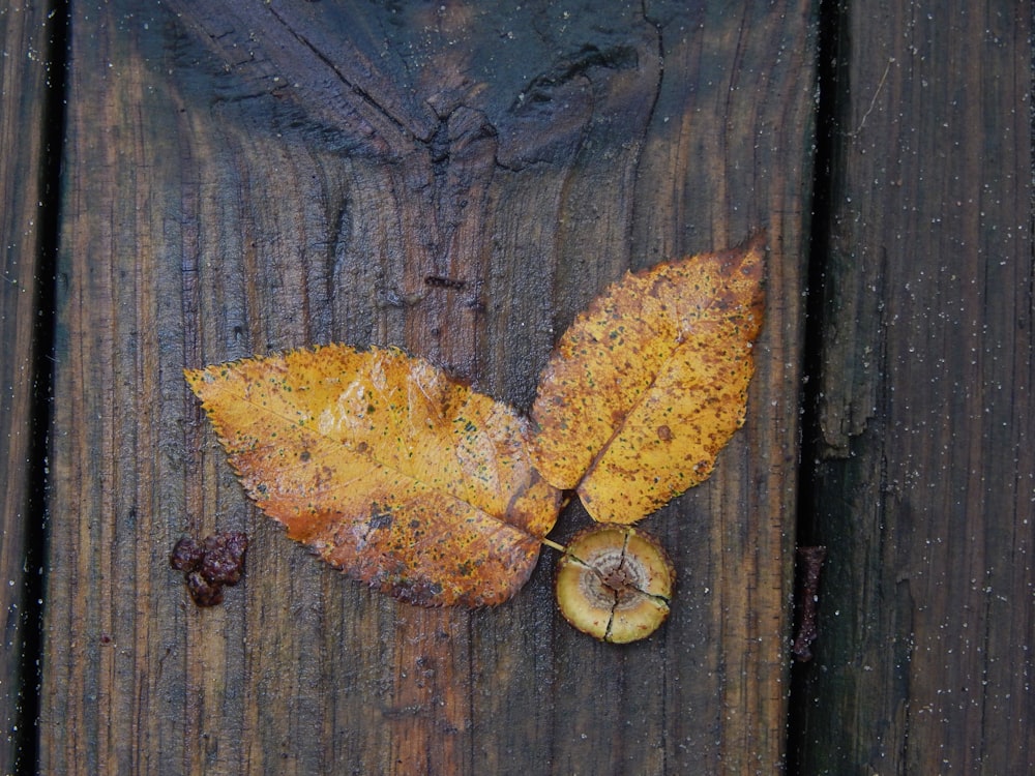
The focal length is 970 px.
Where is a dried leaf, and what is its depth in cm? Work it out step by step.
Pixel: (384, 470)
Endpoints: (188, 370), (536, 550)
Size in pixels = sqrt((536 - 188)^2 + (550 - 370)^2) = 392 px
Actual size: about 7.2 cm
Depth = focal length * actual size / size in pixels = 970 * 7.2 / 392 = 17.8 cm
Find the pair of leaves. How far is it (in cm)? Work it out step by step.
Pixel: (484, 460)
Endpoints: (253, 498), (749, 365)
Size in pixels = sqrt((749 - 253)^2 + (498 - 365)^2) = 514 px
Actual size: about 9.5 cm
Depth = focal length * actual size / size in pixels = 970 * 9.5 / 514 = 17.9 cm
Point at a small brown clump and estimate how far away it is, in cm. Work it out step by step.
Pixel: (210, 564)
Endpoints: (187, 585), (244, 535)
Size in pixels = sqrt((244 - 187)^2 + (585 - 535)^2) = 76 px
Actual size: about 1.4 cm
Depth = focal length * actual size / size in pixels = 970 * 1.4 / 76 = 17.9 cm
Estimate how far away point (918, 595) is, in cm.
18.3
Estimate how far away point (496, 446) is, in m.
0.180
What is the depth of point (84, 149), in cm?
18.6
